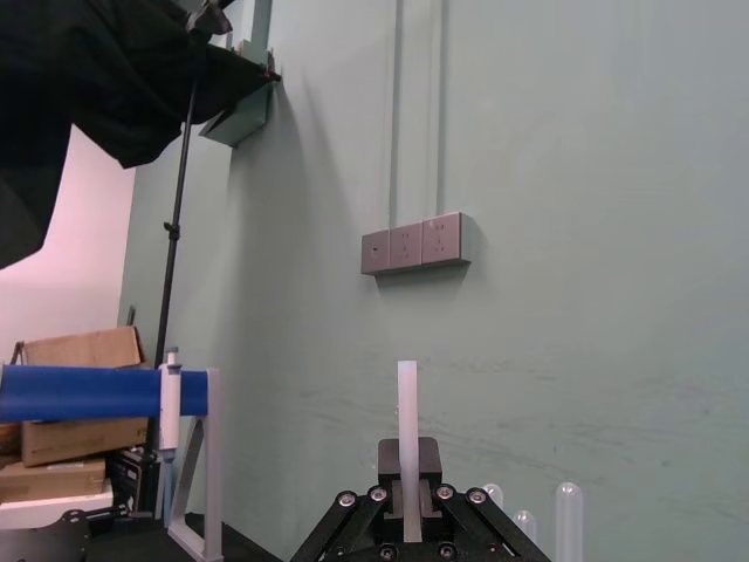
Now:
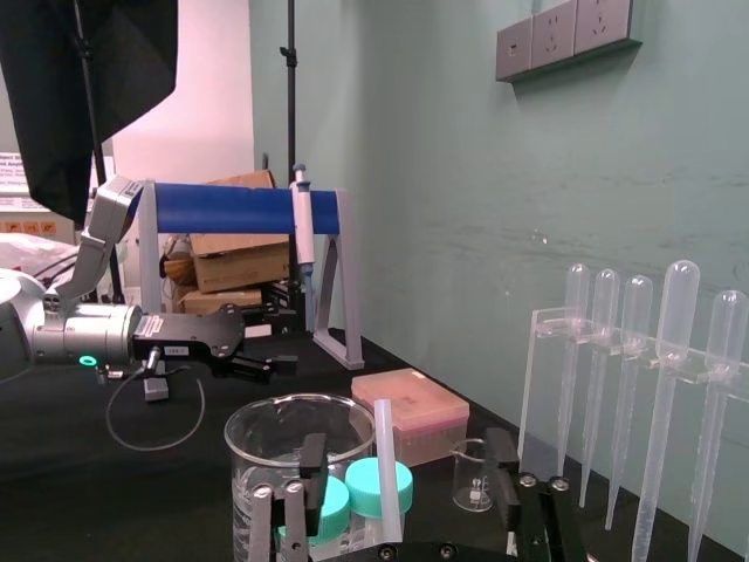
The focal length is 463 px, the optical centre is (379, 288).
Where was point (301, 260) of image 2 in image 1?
[163, 446]
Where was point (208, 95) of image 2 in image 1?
[77, 245]
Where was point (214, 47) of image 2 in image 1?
[92, 201]
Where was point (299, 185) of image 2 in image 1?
[169, 368]
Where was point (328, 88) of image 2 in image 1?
[207, 255]
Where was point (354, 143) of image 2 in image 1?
[229, 309]
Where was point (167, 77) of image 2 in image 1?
[35, 239]
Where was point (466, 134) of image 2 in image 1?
[335, 313]
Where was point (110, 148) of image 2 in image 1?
out of view
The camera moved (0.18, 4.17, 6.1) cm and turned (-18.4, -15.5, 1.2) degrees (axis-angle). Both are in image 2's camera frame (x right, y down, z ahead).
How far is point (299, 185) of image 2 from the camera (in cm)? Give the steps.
In image 1: (169, 368)
Lens distortion: small
Without the rotation = (169, 368) rotated by (18.4, 15.5, -1.2) degrees = (308, 220)
Shift in y = 220 − 185 = 35 px
Pixels from centre = 220 − 288 = -68 px
Depth = (focal length × move down − pixels from centre × move ahead) ÷ shift = (463 × 4.17 − (-68) × 6.1) ÷ 35 = (1930.71 − (-414.8)) ÷ 35 = 2345.51 ÷ 35 = 67.0 cm
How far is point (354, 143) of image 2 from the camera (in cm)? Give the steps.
In image 1: (229, 309)
Lens distortion: small
Without the rotation = (229, 309) rotated by (18.4, 15.5, -1.2) degrees = (356, 161)
Shift in y = 161 − 143 = 18 px
Pixels from centre = 161 − 288 = -127 px
Depth = (focal length × move down − pixels from centre × move ahead) ÷ shift = (463 × 4.17 − (-127) × 6.1) ÷ 18 = (1930.71 − (-774.7)) ÷ 18 = 2705.41 ÷ 18 = 150.3 cm
